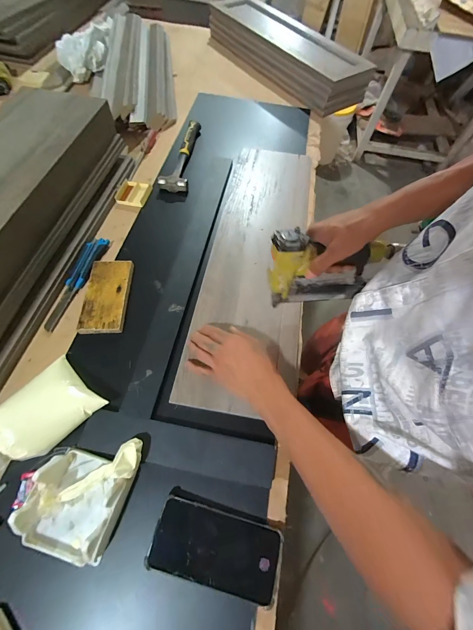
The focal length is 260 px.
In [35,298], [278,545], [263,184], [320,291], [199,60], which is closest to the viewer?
[278,545]

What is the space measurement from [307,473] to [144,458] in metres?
0.233

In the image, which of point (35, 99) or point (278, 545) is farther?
point (35, 99)

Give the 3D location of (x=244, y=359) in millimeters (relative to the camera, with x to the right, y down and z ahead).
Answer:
(12, 63, 378)

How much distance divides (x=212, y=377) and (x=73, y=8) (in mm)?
1466

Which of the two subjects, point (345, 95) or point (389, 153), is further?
point (389, 153)

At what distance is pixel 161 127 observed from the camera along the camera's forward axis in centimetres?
75.3

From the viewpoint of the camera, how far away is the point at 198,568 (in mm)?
335

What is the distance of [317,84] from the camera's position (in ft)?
2.524

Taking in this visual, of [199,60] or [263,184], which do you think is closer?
[263,184]

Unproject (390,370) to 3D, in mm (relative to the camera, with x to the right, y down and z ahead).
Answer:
(183, 66, 309)

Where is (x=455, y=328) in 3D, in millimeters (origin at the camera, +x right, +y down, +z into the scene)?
(194, 11, 227)

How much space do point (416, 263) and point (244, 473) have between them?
36.4 centimetres

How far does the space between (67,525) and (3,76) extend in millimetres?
1189

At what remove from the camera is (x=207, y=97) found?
820mm

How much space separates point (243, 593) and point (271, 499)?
99 millimetres

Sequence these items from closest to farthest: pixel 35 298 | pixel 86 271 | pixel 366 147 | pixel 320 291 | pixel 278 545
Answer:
pixel 278 545 < pixel 320 291 < pixel 35 298 < pixel 86 271 < pixel 366 147

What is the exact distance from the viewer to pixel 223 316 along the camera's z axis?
479 mm

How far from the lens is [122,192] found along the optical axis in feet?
2.058

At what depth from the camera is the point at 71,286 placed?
51.9 centimetres

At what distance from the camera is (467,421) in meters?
0.200

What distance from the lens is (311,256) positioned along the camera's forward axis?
37.3 centimetres

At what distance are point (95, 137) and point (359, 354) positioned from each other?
0.654m
